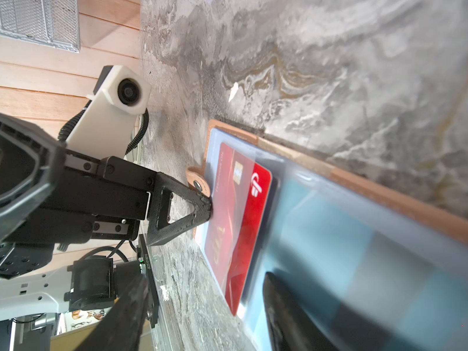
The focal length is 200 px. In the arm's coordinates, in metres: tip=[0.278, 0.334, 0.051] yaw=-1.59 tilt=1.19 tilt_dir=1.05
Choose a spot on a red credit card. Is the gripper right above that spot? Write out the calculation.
Red credit card: at (241, 218)
Spot straight below the gripper: (246, 272)
Gap right in the picture ≈ -0.004 m
Gap up in the picture ≈ 0.026 m
Picture right, in the arm's axes = (cos(yaw), sin(yaw)) = (cos(-1.59), sin(-1.59)) = (-0.019, -1.000)
Picture up, in the arm's axes = (-sin(yaw), cos(yaw)) = (1.000, -0.019)
Move = gap right · picture right + gap up · picture up = -0.004 · (-0.019, -1.000) + 0.026 · (1.000, -0.019) = (0.026, 0.004) m
New position = tip + move = (0.278, 0.334) + (0.026, 0.004) = (0.304, 0.338) m
Length of the move = √(0.026² + 0.004²) = 0.026 m
Lined up (within 0.02 m)? 0.026 ≥ 0.02, so no
